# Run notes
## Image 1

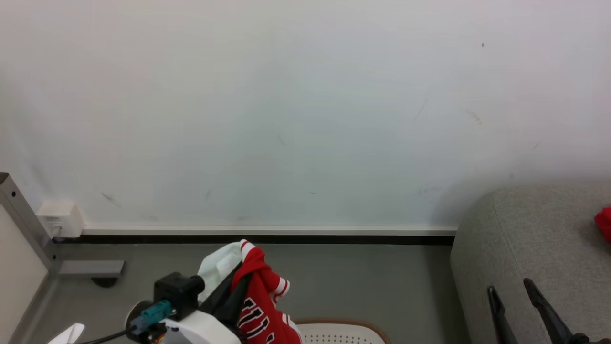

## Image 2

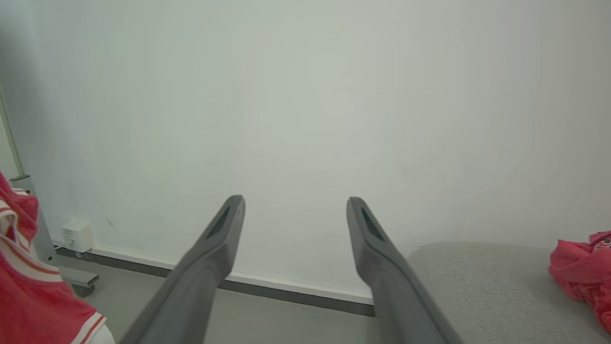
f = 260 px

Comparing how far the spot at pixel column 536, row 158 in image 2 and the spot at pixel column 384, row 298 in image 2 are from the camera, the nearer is the spot at pixel column 384, row 298 in image 2.
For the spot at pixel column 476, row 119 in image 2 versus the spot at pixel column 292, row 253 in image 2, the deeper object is the spot at pixel column 292, row 253 in image 2.
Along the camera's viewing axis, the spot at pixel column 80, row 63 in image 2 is 698 mm out.
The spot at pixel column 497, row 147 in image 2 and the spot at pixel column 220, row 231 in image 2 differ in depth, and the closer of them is the spot at pixel column 220, row 231 in image 2.
